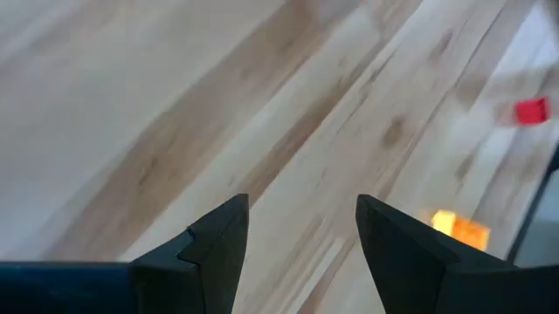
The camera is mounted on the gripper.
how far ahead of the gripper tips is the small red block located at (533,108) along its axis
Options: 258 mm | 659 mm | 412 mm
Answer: 258 mm
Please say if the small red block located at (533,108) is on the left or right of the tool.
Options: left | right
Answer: right
